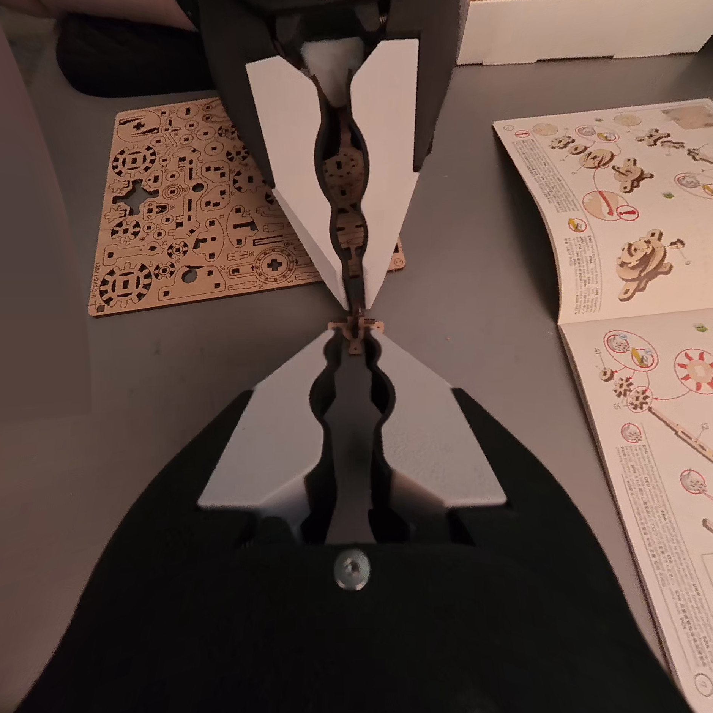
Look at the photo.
As for point [512, 508] and point [51, 18], the farther away is point [51, 18].
Taking depth into account, point [261, 78] and point [94, 119] are 0.20 m apart.
Point [261, 78] appears at a camera distance of 0.11 m.
Comparing point [94, 119] and point [232, 49], the more distant object is point [94, 119].
